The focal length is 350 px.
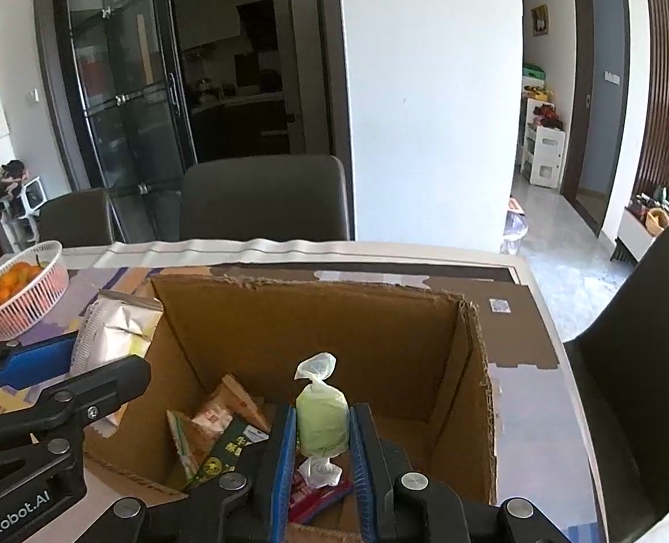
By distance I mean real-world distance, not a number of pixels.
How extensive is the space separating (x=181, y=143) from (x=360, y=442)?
165.9 centimetres

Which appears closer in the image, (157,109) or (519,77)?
(519,77)

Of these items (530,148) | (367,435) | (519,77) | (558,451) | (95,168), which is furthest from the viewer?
(530,148)

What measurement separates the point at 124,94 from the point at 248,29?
2.196 m

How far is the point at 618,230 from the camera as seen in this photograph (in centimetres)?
181.0

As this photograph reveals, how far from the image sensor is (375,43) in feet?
3.308

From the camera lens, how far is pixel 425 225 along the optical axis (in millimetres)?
1362

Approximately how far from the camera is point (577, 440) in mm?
255

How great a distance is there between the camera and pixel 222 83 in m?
3.272

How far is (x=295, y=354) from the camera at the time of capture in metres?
0.264

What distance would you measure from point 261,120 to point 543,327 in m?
3.309

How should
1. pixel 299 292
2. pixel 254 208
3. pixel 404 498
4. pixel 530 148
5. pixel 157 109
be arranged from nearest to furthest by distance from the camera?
pixel 404 498
pixel 299 292
pixel 254 208
pixel 157 109
pixel 530 148

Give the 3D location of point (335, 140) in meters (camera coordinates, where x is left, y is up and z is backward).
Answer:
(-0.007, 0.484, -1.236)

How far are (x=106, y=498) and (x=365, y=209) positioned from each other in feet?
4.177

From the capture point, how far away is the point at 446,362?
0.780 feet

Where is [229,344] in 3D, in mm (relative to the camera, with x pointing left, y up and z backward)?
(85, -58, -273)

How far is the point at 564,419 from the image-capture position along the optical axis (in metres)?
0.278

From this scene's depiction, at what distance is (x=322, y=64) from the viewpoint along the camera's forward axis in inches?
46.93

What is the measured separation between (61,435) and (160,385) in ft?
0.646

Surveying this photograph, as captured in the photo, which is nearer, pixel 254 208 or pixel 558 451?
pixel 558 451

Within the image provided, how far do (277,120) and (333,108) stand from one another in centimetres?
221.4

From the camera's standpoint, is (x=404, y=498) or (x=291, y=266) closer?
(x=404, y=498)

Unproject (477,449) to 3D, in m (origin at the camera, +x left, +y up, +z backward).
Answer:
(-0.068, -0.080, -0.139)
